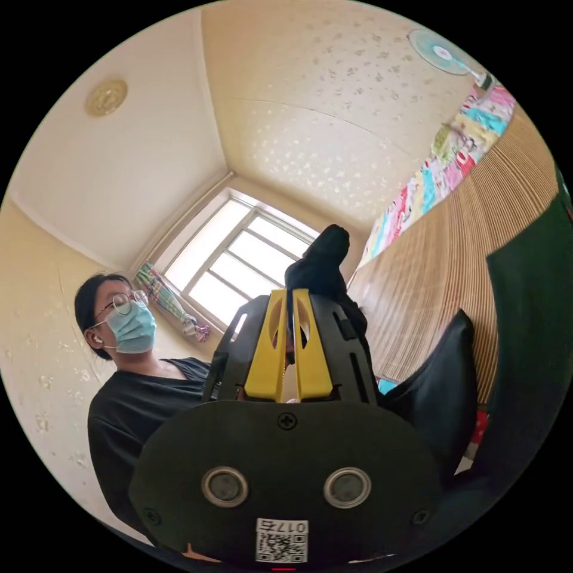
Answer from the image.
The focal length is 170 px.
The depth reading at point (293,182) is 2.22m.
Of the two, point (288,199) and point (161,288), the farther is point (288,199).
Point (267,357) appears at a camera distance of 0.07m.
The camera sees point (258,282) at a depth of 2.49m.
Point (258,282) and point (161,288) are 1.49m apart.
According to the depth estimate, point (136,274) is 2.10m from the camera.
